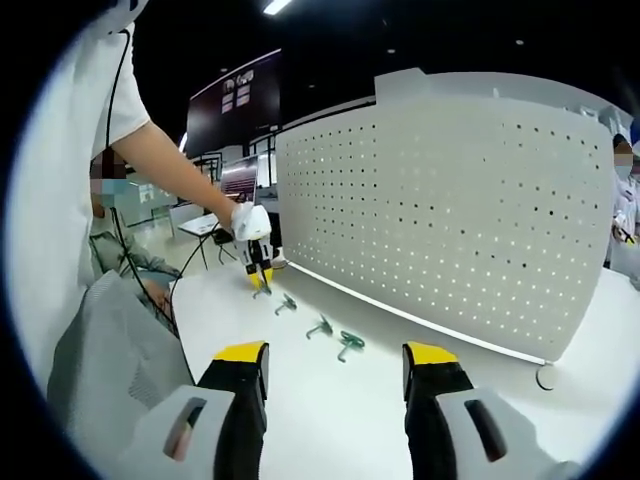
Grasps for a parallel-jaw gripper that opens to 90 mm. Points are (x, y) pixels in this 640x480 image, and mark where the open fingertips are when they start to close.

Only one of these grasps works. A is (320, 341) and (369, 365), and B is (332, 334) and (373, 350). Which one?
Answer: B

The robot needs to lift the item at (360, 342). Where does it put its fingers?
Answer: [[328, 333], [378, 351]]

